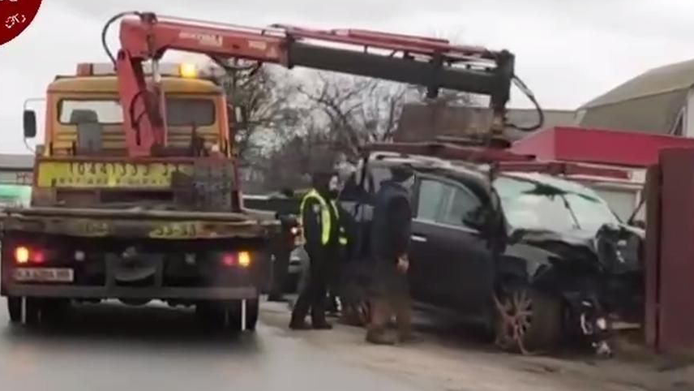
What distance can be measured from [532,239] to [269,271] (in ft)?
8.26

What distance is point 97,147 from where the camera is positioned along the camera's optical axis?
1507 centimetres

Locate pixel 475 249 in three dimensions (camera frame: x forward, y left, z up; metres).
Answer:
(13.06, -1.27, -0.53)

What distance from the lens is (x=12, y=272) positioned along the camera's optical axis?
1207 centimetres

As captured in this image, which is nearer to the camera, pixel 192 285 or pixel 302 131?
pixel 192 285

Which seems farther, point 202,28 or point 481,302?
point 202,28

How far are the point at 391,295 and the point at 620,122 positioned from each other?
115ft

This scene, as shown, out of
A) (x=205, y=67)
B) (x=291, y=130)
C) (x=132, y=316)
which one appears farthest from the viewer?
(x=291, y=130)

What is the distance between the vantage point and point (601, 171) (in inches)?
696

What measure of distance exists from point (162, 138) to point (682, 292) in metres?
5.79

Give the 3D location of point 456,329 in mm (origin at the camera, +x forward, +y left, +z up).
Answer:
(14641, -1219, -1489)

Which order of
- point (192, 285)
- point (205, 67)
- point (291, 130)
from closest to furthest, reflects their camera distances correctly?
point (192, 285) < point (205, 67) < point (291, 130)

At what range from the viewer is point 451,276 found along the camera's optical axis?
1340 cm

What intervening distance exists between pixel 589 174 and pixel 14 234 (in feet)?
26.4

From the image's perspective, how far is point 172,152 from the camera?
1462cm

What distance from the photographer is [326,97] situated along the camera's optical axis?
6276cm

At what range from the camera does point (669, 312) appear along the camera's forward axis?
41.2ft

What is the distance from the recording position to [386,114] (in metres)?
62.5

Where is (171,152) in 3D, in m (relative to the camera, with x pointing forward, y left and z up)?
(14.60, 1.93, 0.48)

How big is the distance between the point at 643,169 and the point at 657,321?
34.0 ft

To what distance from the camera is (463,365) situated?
38.2 feet

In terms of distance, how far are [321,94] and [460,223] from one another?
5042cm

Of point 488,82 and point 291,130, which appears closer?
point 488,82
